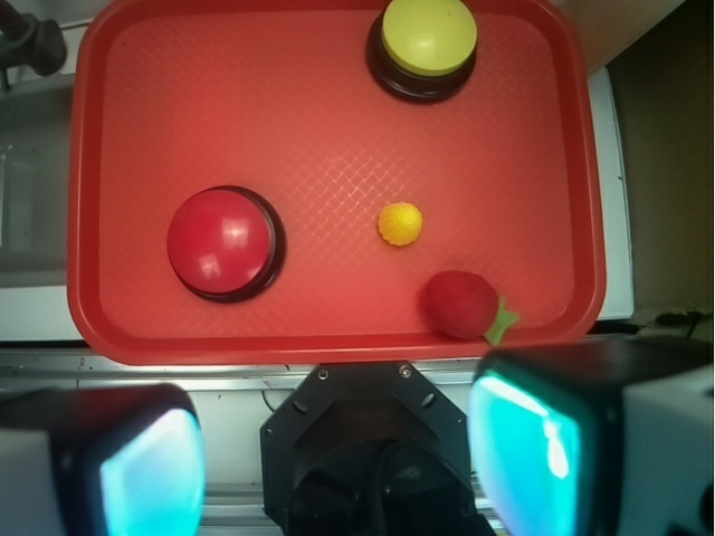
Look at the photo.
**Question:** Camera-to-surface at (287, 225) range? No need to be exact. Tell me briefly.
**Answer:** Around 29 centimetres.

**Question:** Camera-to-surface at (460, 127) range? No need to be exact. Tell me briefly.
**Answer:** Around 29 centimetres.

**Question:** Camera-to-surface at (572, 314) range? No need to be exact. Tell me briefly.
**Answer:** Around 28 centimetres.

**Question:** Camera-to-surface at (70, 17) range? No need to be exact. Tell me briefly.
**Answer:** Around 29 centimetres.

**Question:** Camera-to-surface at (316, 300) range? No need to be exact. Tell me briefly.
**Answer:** Around 28 centimetres.

